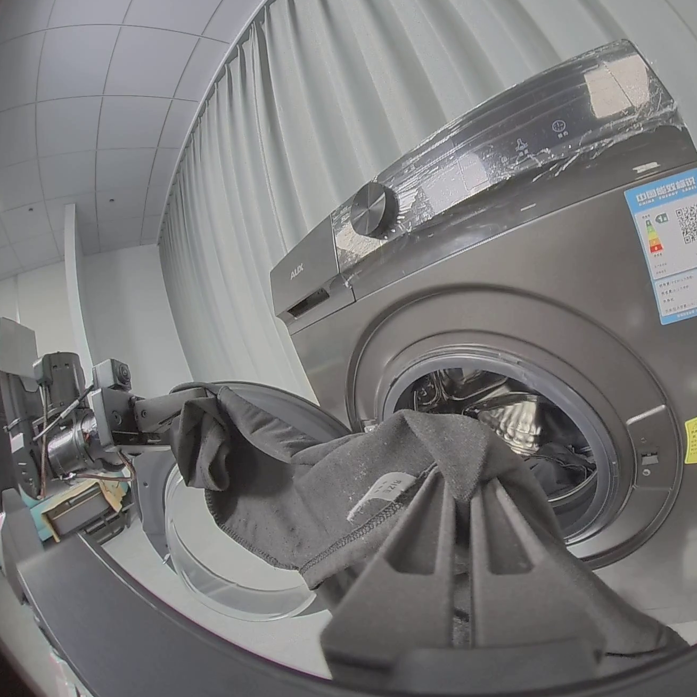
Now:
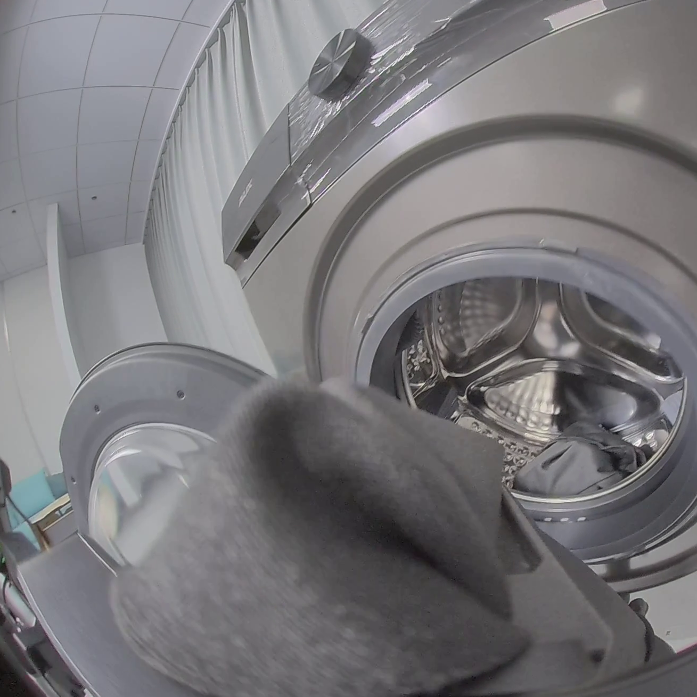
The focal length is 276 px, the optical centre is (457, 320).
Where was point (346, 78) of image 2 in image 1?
[381, 226]
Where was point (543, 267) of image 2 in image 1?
[500, 367]
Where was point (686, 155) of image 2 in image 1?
[586, 314]
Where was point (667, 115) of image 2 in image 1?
[577, 290]
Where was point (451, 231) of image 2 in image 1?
[448, 336]
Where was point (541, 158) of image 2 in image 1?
[501, 306]
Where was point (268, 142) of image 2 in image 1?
[316, 239]
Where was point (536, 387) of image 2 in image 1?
[522, 412]
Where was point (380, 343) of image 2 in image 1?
[401, 394]
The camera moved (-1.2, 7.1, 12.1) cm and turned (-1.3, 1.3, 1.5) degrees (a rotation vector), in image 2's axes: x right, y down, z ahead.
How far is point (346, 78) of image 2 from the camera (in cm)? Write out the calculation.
In image 1: (381, 226)
Lens distortion: too large to triangulate
Depth by eye: about 14.7 cm
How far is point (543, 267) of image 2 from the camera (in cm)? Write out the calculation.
In image 1: (500, 367)
Lens distortion: small
Corrected for the turn = (500, 367) rotated by (1.3, -1.3, -1.5) degrees = (495, 359)
Parallax in y = 359 - 267 = 92 px
Pixels from centre = 359 - 320 = 39 px
Depth = (focal length * move down - pixels from centre * move ahead) / parallax = (276 * 7.1 - 39 * 12.1) / 92 = (1959.6 - 471.9) / 92 = 1487.7 / 92 = 16.2 cm
